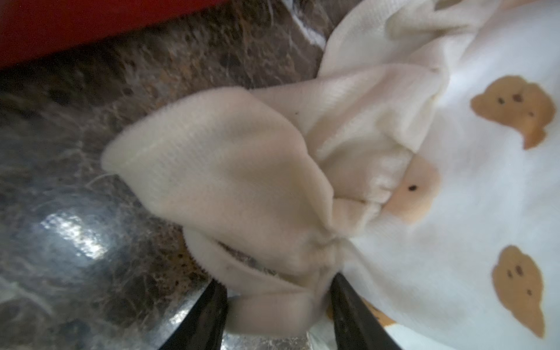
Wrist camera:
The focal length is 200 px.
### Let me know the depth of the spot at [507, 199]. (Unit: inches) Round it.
Roughly 3 in.

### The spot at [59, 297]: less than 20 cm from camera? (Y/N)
Y.

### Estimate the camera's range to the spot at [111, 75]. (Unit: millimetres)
About 78 mm.

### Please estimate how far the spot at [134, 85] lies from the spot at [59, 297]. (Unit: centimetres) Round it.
approx 8 cm

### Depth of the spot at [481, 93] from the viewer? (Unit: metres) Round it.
0.08 m, roughly.

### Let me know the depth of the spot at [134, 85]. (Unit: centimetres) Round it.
About 8 cm from the camera.

